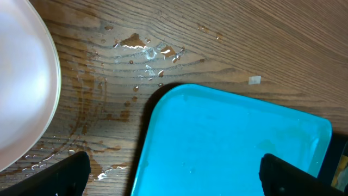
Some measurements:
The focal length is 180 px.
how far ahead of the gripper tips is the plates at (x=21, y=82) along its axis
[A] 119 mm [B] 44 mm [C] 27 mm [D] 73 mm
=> D
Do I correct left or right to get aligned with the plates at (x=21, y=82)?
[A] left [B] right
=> A
